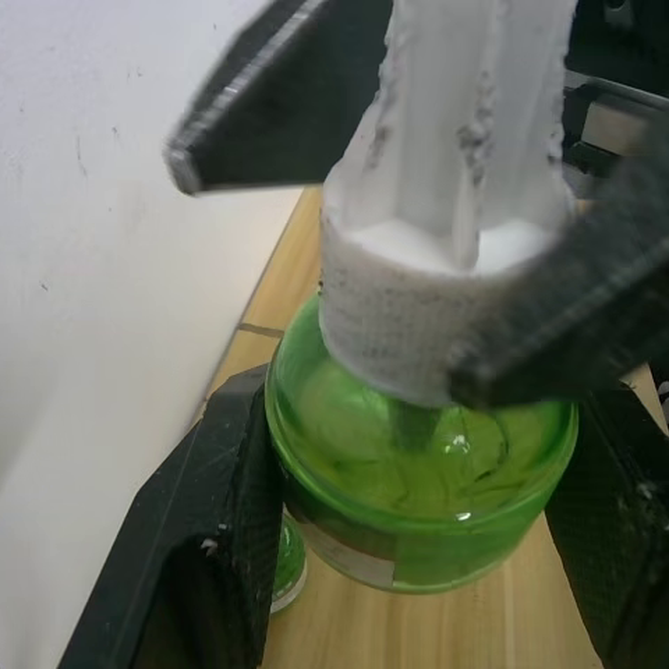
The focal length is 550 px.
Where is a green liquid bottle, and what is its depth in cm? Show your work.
Position in the image: (413, 498)
Endpoints: (266, 409), (532, 520)
Size in the image = √((532 - 266)² + (520 - 409)²) = 288 px
True size ≈ 3.6 cm
Depth = focal length × true size / size in the image = 550 × 3.6 / 288 = 6.9 cm
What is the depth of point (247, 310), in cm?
42.2
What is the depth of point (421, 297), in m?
0.05
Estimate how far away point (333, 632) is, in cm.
24.8
